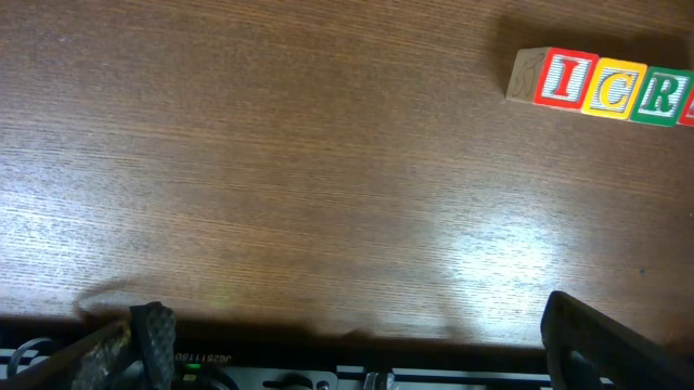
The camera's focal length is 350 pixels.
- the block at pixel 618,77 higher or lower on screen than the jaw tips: higher
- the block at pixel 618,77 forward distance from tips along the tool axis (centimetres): 12.9
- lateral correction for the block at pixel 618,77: right
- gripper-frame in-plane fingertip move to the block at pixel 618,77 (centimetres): 14.9 right, then 4.7 up
